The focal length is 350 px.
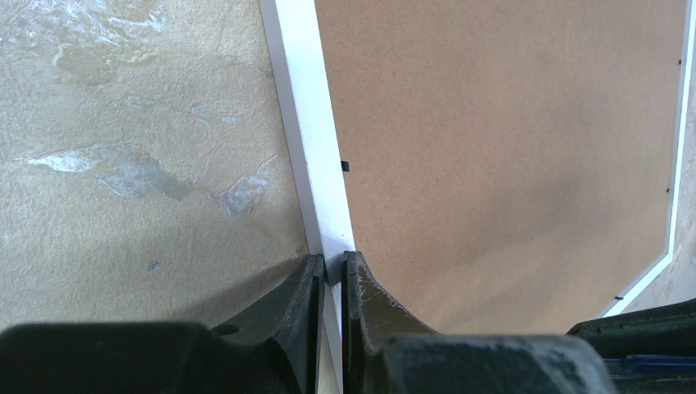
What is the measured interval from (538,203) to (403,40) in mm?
150

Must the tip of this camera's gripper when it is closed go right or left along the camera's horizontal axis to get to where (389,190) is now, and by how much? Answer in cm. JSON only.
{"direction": "right", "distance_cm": 2.5}

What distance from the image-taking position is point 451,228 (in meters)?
0.192

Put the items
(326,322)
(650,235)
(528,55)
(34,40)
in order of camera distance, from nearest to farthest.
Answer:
(34,40) < (326,322) < (528,55) < (650,235)

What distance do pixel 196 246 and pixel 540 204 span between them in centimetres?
21.7

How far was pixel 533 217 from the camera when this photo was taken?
23.8 cm

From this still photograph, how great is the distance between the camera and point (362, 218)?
6.24 inches

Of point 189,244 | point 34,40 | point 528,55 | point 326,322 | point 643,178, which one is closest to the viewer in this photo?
point 34,40

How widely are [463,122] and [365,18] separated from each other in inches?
2.95

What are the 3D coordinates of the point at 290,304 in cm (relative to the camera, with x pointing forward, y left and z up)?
(8.9, 1.6, -2.6)

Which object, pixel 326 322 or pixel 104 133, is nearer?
pixel 104 133

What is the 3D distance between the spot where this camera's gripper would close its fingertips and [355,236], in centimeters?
1.6

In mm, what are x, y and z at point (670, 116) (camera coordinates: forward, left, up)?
(357, -324, 86)

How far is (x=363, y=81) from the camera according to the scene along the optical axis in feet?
0.486

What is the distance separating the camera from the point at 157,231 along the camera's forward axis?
0.398 ft

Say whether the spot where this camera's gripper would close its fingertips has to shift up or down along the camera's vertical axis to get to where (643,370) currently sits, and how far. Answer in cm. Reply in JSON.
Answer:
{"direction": "down", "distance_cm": 4.2}

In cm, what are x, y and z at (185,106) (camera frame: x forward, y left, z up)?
(12.1, 5.8, 3.2)

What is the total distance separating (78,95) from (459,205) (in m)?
0.170

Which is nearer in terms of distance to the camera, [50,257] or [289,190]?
[50,257]

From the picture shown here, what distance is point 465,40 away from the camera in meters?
0.178

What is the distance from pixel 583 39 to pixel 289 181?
23.5 cm

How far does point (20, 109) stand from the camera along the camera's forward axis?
98 millimetres

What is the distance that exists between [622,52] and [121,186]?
1.158ft

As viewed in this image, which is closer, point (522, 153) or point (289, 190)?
point (289, 190)

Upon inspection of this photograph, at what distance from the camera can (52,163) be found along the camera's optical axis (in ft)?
0.339

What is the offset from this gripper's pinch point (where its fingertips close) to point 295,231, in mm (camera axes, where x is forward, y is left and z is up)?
(2, 17, 12)

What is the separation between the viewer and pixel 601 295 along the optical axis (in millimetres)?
323
